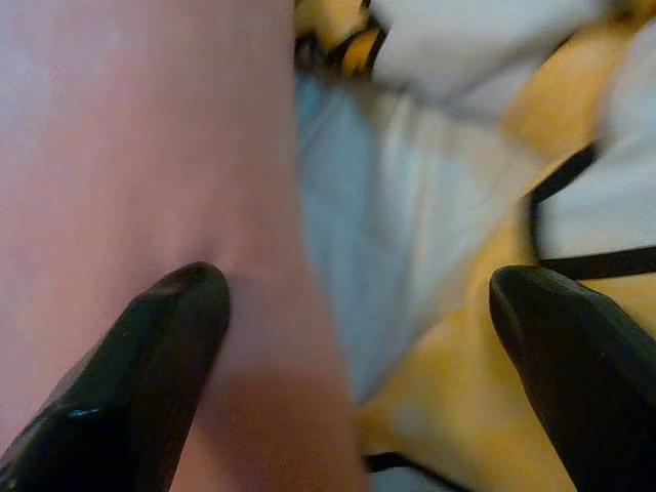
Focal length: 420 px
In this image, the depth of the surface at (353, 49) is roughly 20 centimeters.
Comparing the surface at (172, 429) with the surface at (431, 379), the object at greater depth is the surface at (431, 379).
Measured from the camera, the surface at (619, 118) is 13 centimeters away.
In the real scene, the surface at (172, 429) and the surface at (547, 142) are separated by 14 centimeters, point to point.
